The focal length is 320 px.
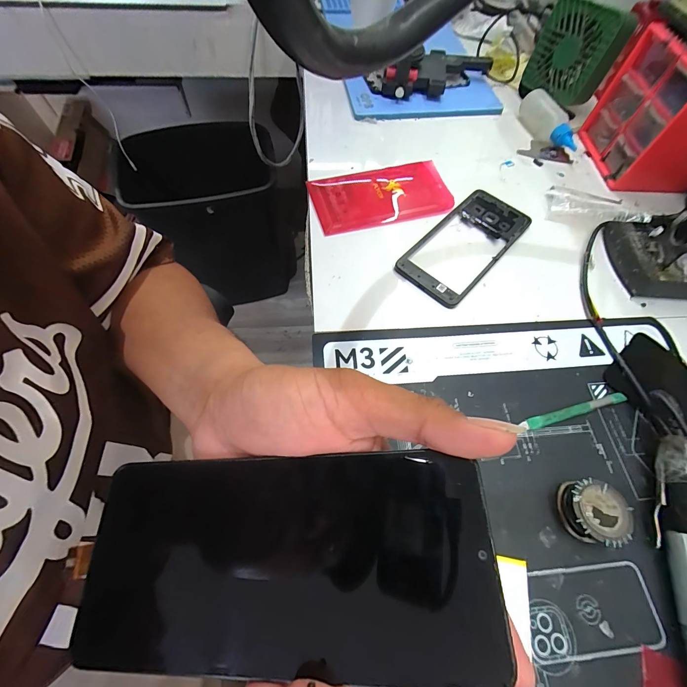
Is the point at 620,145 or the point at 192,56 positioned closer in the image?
the point at 620,145

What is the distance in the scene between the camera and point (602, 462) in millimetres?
254

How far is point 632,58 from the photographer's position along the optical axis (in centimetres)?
38.2

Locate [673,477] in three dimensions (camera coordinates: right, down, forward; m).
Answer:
(0.235, 0.095, 0.228)

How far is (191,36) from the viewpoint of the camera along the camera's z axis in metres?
0.583

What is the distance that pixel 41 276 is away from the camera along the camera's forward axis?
0.188m

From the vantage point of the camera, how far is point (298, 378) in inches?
5.31

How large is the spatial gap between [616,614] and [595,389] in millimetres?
159

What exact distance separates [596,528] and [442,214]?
12.55 inches

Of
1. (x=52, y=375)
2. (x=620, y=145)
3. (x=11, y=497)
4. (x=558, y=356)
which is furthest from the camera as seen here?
(x=620, y=145)

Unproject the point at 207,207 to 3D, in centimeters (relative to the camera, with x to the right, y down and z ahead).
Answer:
(-32.8, -32.8, 77.5)

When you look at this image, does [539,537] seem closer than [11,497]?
No

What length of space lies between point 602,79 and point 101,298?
64.3 centimetres

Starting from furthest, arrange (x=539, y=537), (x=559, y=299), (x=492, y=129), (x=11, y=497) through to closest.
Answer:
(x=492, y=129)
(x=559, y=299)
(x=539, y=537)
(x=11, y=497)

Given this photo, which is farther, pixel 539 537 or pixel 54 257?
pixel 539 537

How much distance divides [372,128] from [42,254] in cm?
97.3

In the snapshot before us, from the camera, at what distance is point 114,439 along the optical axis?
0.271 meters

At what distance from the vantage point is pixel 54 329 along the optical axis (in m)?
0.211

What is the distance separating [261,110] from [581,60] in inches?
39.36

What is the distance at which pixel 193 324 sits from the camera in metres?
0.221

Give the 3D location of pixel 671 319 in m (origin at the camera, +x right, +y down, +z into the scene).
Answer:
(0.326, -0.024, 0.320)

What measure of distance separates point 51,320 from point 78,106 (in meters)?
1.243

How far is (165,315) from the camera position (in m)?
0.243
